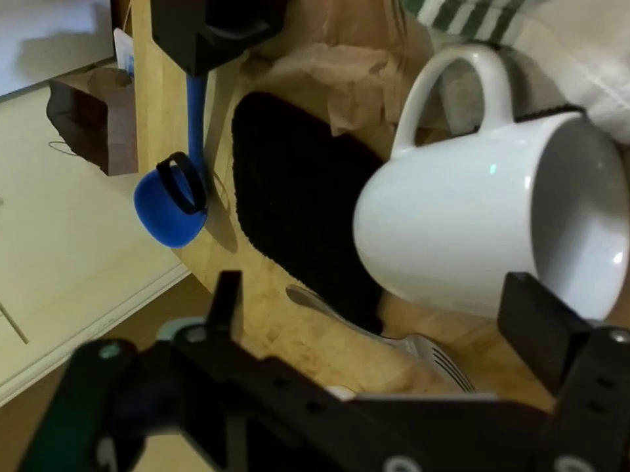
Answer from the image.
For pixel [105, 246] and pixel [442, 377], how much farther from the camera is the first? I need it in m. 1.603 m
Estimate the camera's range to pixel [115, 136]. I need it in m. 1.871 m
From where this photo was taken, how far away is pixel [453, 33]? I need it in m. 0.202 m
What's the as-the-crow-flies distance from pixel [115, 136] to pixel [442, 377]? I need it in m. 1.814 m
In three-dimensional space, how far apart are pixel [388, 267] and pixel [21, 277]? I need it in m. 1.975 m
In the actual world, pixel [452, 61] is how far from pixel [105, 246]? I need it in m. 2.012 m
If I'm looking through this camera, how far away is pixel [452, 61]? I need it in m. 0.206 m
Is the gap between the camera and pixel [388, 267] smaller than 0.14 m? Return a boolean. False
